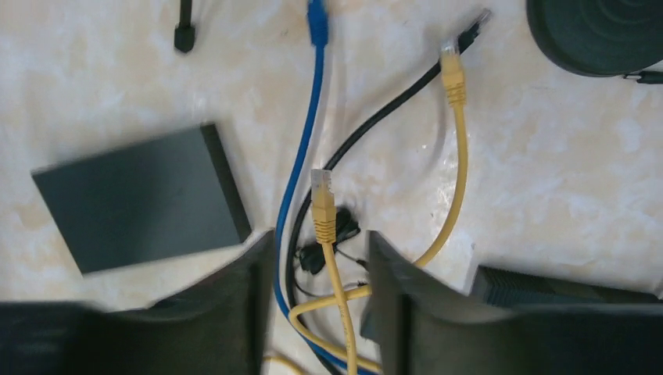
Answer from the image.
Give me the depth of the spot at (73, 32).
263 millimeters
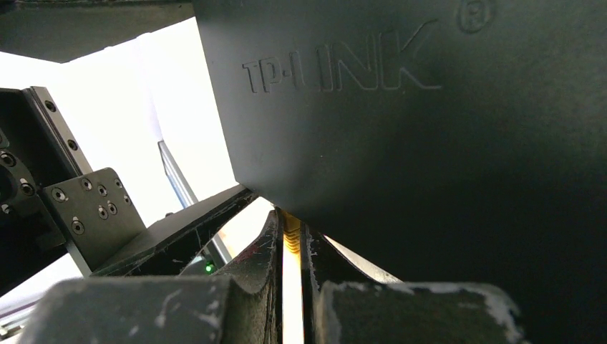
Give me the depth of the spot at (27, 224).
120 millimeters
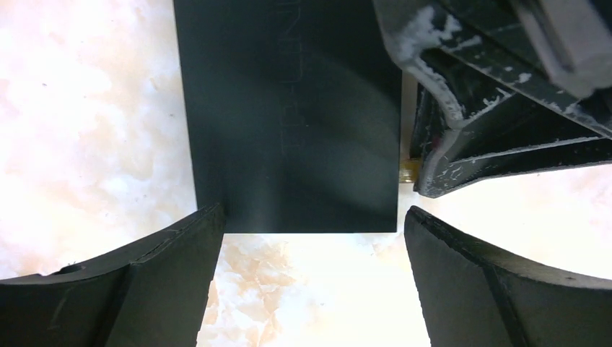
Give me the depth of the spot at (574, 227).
173 millimeters
